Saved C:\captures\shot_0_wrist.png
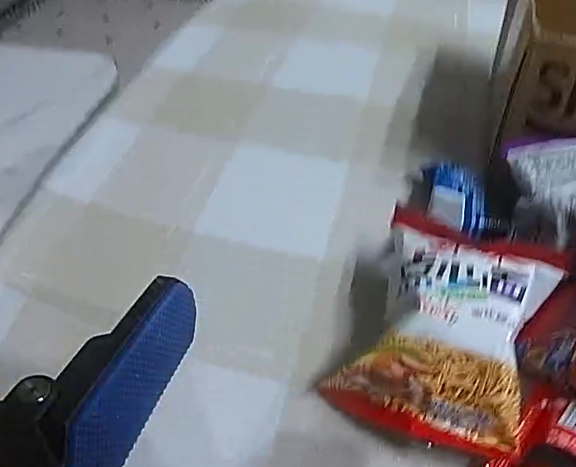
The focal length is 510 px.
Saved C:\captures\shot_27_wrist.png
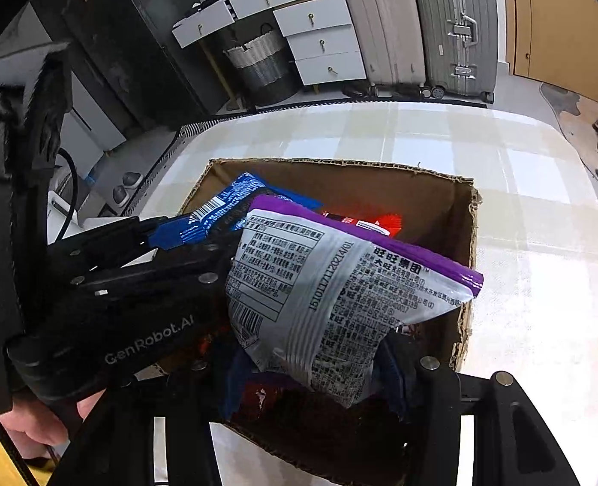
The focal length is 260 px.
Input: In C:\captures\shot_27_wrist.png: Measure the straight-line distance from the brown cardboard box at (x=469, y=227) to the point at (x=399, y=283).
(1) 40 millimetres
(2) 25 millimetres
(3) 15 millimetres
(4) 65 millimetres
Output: 4
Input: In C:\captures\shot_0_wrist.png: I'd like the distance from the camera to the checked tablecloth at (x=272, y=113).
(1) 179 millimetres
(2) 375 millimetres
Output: 2
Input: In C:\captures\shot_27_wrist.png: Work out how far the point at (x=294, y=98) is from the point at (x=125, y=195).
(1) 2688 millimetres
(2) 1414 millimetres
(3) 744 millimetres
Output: 2
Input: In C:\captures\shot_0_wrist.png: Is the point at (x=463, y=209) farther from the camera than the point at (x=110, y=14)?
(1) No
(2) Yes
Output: 1
